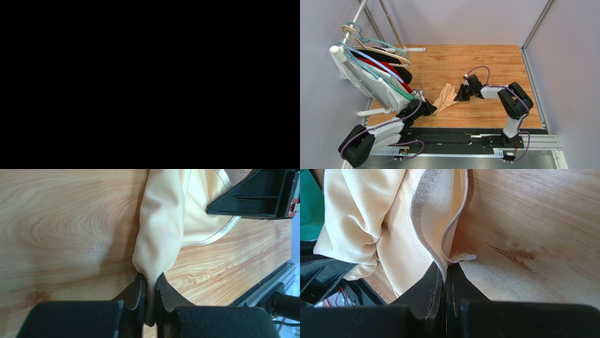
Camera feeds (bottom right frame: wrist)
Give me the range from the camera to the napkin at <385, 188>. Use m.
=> ~0.15 m
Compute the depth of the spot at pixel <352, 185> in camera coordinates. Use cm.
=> ~15 cm
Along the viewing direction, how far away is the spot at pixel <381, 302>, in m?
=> ~0.37 m
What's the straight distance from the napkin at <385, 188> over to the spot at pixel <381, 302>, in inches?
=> ~10 in
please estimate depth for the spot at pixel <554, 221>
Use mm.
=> ~96 mm
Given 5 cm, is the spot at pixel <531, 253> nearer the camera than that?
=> no
